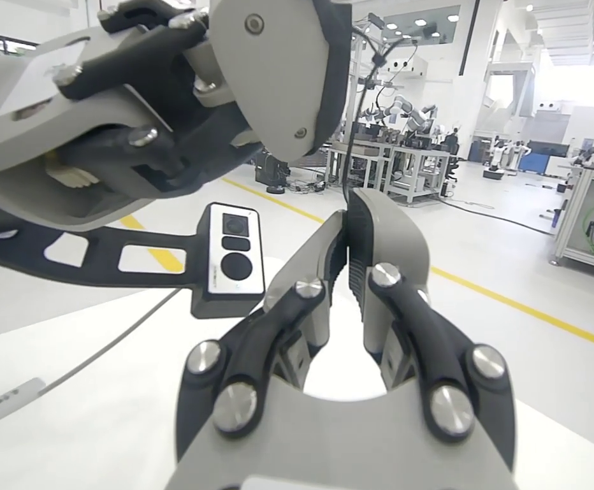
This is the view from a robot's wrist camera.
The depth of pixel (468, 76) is 4908 mm.
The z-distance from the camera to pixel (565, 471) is 311 mm.
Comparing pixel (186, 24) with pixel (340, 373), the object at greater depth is pixel (340, 373).
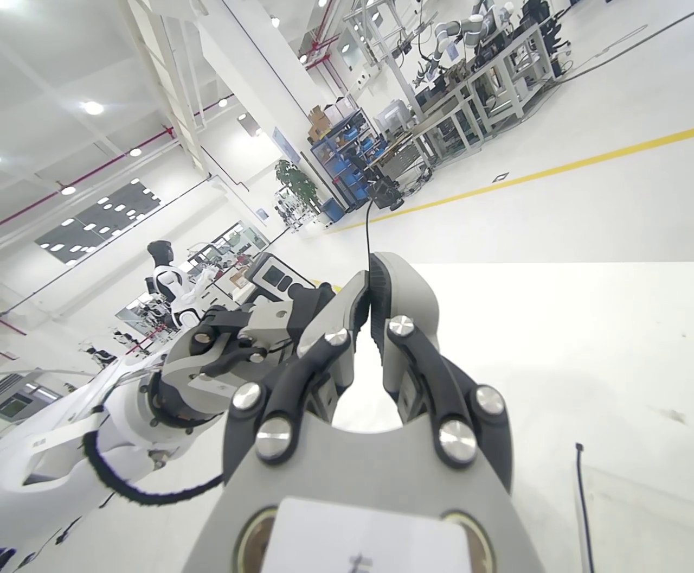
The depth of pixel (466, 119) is 3354 mm.
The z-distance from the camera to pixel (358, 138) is 4383 mm.
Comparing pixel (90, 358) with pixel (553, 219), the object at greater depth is pixel (90, 358).
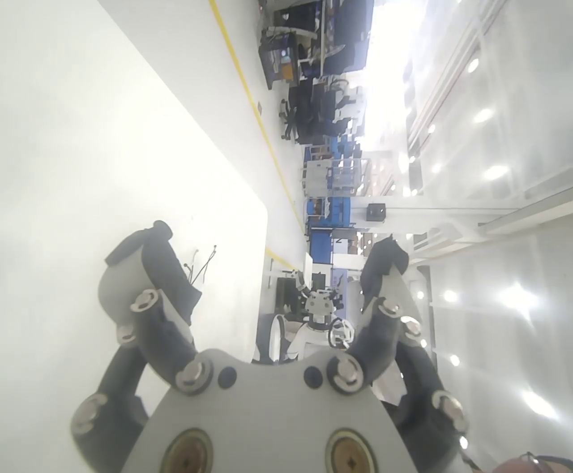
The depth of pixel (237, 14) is 1855 mm.
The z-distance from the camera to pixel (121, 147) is 254 mm.
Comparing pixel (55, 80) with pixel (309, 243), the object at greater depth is pixel (309, 243).
